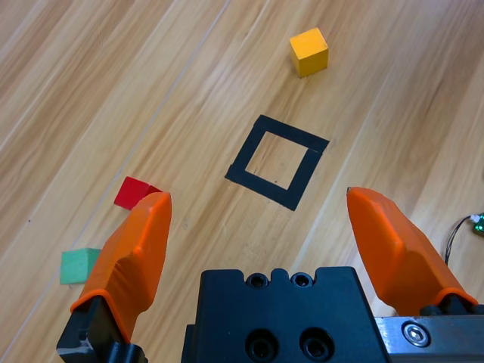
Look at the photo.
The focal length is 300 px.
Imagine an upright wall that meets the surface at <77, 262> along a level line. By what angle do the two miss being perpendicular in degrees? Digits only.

2

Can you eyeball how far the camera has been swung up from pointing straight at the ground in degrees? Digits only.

22

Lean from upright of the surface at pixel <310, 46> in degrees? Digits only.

90

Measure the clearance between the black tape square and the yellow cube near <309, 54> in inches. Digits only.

2.7

